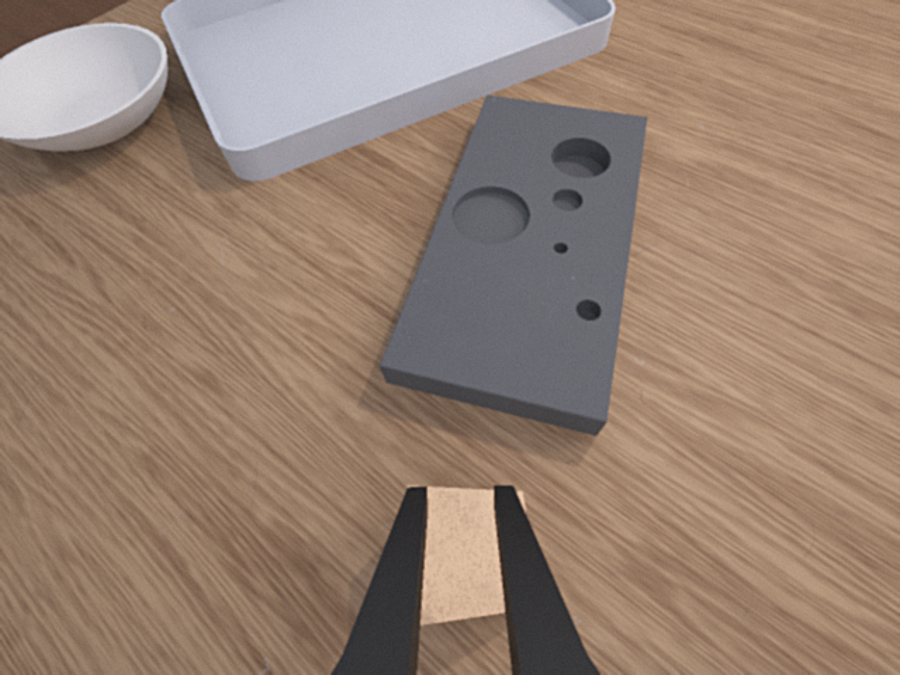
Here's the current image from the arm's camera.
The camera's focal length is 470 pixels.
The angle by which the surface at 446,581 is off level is 40°.
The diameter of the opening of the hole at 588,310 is 11 millimetres.
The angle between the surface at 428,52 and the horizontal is 0°.
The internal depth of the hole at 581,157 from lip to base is 12 millimetres.
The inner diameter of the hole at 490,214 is 40 millimetres.
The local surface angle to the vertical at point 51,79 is 46°.
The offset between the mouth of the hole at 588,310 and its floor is 8 millimetres.
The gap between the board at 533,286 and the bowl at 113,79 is 196 millimetres.
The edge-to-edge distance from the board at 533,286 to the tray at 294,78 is 22 millimetres.
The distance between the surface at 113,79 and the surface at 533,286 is 341 millimetres.
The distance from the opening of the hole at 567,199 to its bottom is 6 millimetres.
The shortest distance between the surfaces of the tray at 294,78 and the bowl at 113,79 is 8 millimetres.
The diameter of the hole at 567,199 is 16 millimetres.
